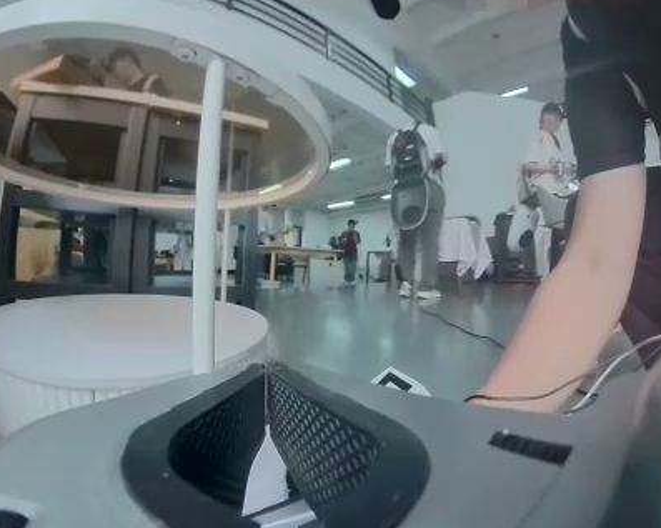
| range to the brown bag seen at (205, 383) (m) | Not in this picture |
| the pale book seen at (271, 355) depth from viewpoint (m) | Not in view |
